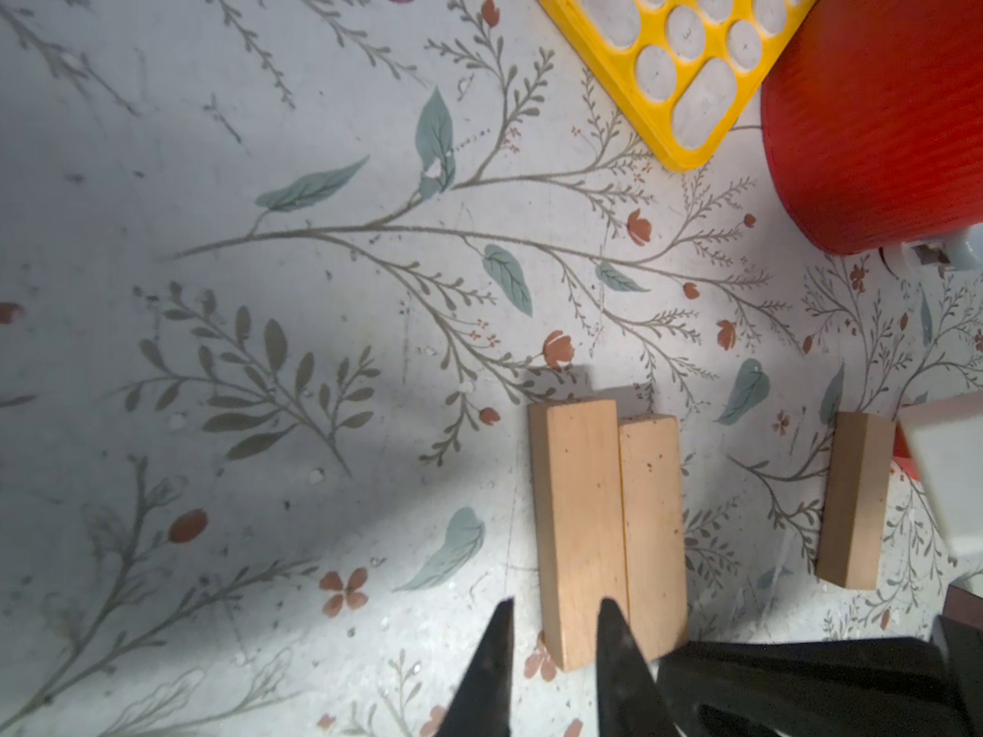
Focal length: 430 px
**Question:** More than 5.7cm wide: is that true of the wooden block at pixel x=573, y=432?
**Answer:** no

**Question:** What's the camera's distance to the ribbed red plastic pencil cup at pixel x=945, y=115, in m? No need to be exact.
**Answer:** ~0.14m

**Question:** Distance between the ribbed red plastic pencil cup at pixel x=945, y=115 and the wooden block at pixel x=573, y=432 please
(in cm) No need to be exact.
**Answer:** ~15cm

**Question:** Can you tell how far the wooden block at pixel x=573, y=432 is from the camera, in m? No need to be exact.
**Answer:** ~0.13m

